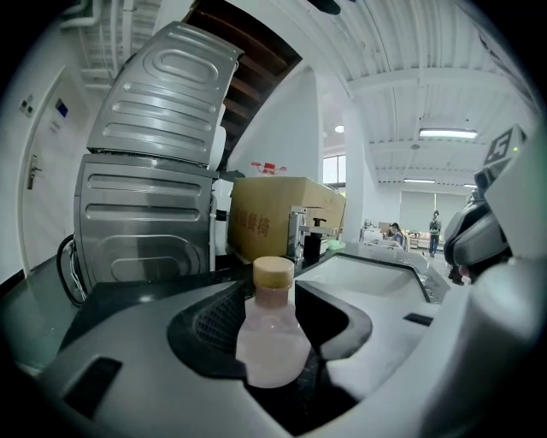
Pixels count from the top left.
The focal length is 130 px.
Query: Camera-to-spot at 225,134 range?
Result: Measured from the camera, the spot at 225,134 is 0.55 m away.
Query: Camera-to-spot at 393,216 range?
Result: Measured from the camera, the spot at 393,216 is 4.27 m away.
Query: Camera-to-spot at 275,111 range?
Result: Measured from the camera, the spot at 275,111 is 1.31 m away.
Query: Camera-to-spot at 269,158 range?
Result: Measured from the camera, the spot at 269,158 is 1.38 m away.
Query: Camera-to-spot at 216,240 range?
Result: Measured from the camera, the spot at 216,240 is 1.12 m away.
Query: Camera-to-spot at 334,146 range?
Result: Measured from the camera, the spot at 334,146 is 3.21 m away.
